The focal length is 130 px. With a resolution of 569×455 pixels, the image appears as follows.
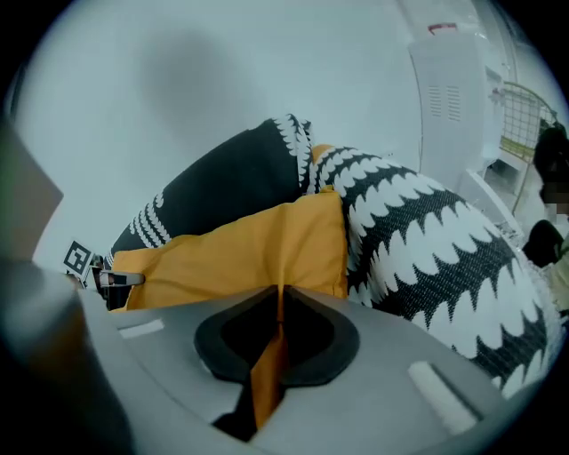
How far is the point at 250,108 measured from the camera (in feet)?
0.99

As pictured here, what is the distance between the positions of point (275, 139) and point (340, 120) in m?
0.23

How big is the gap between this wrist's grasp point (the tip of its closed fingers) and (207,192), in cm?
35.6

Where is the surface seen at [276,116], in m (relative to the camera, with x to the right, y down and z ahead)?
(-0.021, -0.300, 0.321)

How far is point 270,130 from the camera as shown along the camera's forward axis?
29.7 centimetres

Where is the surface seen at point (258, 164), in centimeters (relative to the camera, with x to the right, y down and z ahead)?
(-6.6, -14.7, 32.2)

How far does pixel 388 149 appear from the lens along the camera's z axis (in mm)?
400

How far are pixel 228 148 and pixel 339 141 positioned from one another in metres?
0.34

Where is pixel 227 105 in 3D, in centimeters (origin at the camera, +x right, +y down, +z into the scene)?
(-15.9, -32.8, 28.6)

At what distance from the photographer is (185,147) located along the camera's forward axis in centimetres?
33.1

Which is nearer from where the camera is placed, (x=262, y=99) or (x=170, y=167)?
(x=262, y=99)

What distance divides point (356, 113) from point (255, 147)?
1.140 feet

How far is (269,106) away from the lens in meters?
0.30

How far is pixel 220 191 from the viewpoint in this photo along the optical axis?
0.35 m

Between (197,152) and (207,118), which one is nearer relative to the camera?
(207,118)

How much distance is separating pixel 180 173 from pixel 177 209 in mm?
121

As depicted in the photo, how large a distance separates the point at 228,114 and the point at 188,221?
1.142ft

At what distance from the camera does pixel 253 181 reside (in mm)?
338

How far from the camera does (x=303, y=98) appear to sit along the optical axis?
300mm

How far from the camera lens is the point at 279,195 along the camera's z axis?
35.0 cm

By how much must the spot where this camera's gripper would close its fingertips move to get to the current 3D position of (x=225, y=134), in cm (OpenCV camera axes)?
(-16.5, -31.1, 22.7)

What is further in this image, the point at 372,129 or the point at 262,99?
the point at 372,129

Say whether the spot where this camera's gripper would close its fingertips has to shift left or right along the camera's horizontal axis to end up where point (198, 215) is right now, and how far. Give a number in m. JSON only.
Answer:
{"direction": "left", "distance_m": 0.258}

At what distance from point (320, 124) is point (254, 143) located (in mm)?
210
